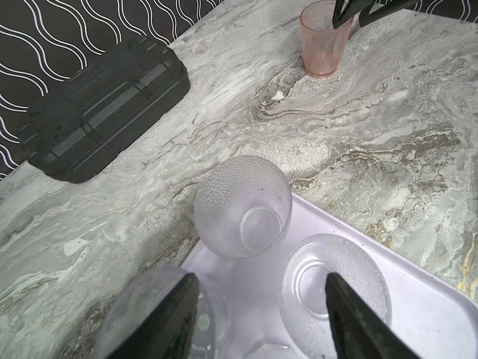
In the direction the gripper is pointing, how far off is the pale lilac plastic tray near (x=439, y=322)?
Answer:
Roughly 0.040 m ahead of the tips.
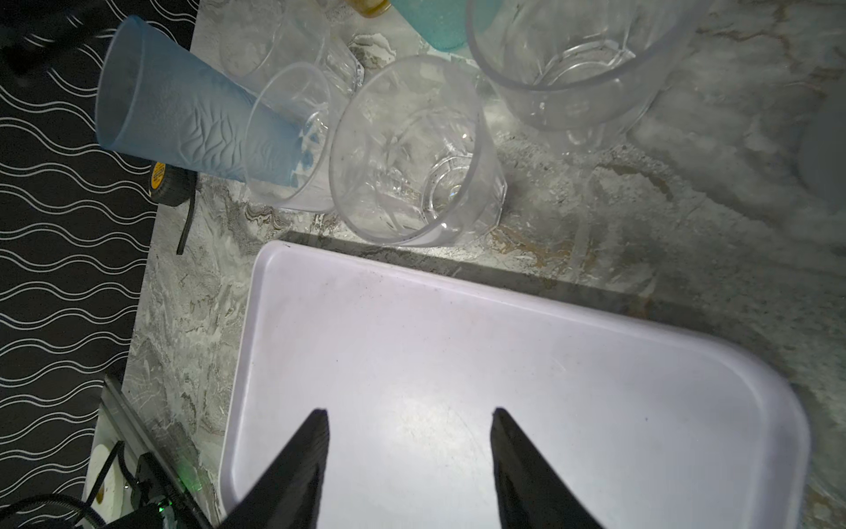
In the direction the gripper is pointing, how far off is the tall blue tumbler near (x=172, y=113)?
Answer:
Roughly 0.157 m ahead of the tips.
